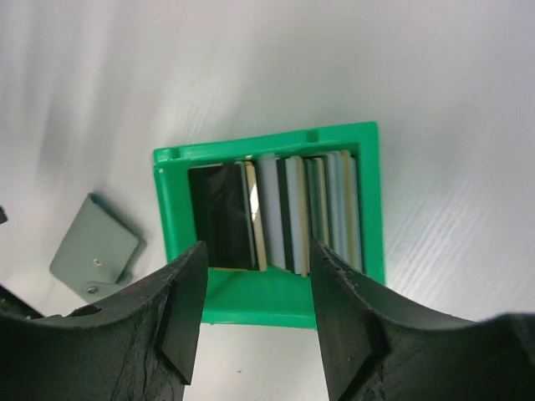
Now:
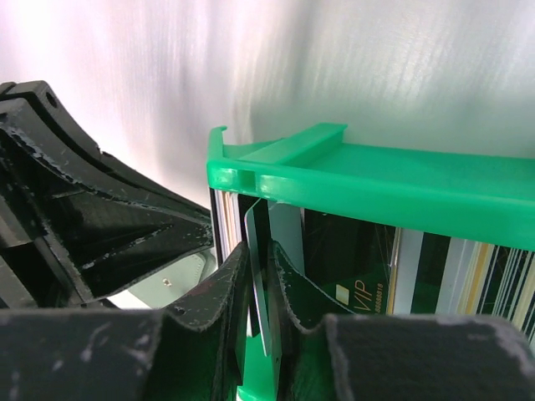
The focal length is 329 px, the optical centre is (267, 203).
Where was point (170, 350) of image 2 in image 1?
on the gripper
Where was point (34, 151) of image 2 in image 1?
moved
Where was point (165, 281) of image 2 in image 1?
[96, 261]
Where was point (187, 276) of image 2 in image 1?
[119, 255]
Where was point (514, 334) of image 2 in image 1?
on the gripper
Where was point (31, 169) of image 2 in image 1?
moved
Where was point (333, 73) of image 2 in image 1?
[249, 120]
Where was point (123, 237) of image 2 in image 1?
moved
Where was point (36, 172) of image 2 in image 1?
moved
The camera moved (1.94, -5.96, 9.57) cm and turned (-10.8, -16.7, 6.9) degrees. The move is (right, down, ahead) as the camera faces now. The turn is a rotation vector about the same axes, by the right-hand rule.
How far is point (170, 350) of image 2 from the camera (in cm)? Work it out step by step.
In image 1: it moves with the camera, so can't triangulate
Estimated depth: about 3.6 cm
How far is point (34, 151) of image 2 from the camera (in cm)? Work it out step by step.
In image 1: it moved, so can't triangulate
Estimated depth: about 12.6 cm
